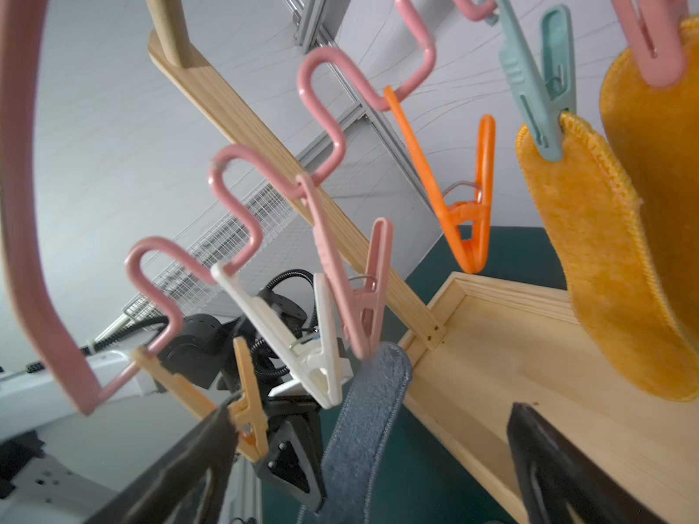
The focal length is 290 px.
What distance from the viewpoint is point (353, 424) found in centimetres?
29.0

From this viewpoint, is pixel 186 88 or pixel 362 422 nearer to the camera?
pixel 362 422

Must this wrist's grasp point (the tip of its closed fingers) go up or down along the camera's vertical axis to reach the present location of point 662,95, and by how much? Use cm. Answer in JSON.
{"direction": "up", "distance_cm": 12.2}

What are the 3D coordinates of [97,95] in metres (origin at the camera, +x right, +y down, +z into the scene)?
(-0.484, -0.300, 0.594)

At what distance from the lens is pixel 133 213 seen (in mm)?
634

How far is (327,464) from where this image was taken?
0.968 feet

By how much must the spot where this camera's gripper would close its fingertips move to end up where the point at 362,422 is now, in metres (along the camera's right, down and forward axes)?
(0.007, 0.096, 0.192)

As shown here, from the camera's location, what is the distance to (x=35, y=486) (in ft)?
1.163

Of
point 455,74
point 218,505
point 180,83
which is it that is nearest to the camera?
point 218,505

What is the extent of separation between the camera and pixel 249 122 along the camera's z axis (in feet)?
1.194

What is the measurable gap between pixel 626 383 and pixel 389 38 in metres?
0.608

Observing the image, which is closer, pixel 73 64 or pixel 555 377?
pixel 555 377

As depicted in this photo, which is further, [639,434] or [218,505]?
[639,434]

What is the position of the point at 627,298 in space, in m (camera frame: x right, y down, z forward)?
(0.166, 0.020, 0.165)

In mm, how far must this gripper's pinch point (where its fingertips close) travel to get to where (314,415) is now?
243

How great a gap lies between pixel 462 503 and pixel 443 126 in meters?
0.581

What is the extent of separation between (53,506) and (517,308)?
2.105 ft

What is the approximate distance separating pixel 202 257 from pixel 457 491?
61.3 centimetres

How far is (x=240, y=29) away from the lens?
0.650 meters

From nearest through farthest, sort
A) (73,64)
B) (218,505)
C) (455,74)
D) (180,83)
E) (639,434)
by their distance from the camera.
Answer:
(218,505) < (639,434) < (180,83) < (455,74) < (73,64)

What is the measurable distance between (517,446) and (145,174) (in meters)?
0.752

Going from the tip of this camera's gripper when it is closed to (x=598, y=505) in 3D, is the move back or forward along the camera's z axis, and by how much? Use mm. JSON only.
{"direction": "back", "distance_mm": 40}

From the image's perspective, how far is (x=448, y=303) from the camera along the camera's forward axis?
55.3 cm

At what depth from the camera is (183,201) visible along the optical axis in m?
0.658

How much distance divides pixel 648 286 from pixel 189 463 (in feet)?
0.712

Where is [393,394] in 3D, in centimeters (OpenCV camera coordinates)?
(4.4, 11.8, 28.1)

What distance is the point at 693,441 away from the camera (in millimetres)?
238
